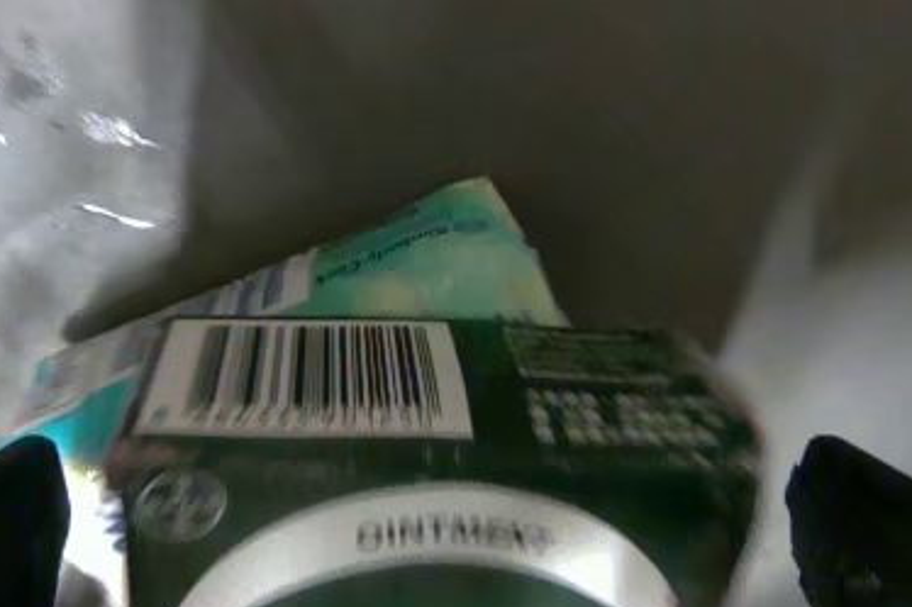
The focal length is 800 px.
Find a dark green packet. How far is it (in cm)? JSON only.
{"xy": [396, 479], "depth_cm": 7.3}
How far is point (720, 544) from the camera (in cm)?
7.6
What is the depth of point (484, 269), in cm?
10.1
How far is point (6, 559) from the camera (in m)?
0.09
